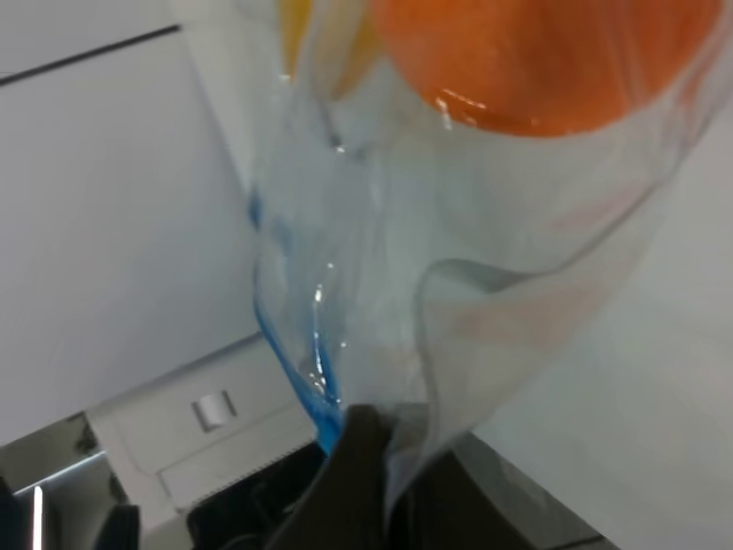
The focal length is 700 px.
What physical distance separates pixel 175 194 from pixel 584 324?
63.6 cm

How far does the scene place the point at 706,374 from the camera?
24.8cm

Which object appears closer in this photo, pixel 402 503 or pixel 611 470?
pixel 402 503

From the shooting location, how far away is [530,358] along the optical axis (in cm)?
34.4

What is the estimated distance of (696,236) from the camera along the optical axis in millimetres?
225

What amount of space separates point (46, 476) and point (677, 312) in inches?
132.62

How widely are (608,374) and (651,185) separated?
9.3 cm

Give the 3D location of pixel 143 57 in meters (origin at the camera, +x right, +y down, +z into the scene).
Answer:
(-0.249, -0.241, 0.777)

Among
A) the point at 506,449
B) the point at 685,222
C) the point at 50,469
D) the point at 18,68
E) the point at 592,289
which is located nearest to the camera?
the point at 685,222

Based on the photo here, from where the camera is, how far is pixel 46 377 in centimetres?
84.5

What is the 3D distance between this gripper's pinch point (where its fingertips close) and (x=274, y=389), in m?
1.357

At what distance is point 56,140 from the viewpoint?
2.522ft

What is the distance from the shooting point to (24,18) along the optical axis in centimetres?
72.0

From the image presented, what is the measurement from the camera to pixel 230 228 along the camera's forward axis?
2.878 feet

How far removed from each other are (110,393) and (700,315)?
0.791m

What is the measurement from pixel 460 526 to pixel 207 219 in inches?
32.08

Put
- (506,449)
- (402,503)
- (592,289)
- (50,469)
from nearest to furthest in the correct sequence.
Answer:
(402,503) → (592,289) → (506,449) → (50,469)

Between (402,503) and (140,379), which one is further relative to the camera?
(140,379)

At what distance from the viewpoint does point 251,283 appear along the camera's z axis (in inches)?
35.95

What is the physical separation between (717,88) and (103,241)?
2.445 ft

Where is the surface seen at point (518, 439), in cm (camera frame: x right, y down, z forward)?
(8.7, 9.5, 40.8)

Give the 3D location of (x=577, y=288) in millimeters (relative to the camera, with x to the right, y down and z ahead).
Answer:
(89, 5, 299)

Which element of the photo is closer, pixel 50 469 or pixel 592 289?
pixel 592 289

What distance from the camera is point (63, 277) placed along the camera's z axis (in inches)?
32.23

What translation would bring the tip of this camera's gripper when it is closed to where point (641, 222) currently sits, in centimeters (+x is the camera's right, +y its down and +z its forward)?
(9.6, -4.9, 13.4)

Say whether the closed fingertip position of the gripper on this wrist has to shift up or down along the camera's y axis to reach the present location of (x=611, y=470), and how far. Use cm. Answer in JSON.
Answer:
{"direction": "down", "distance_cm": 6.2}

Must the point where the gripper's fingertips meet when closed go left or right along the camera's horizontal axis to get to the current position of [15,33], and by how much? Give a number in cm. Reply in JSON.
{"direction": "left", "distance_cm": 36.5}
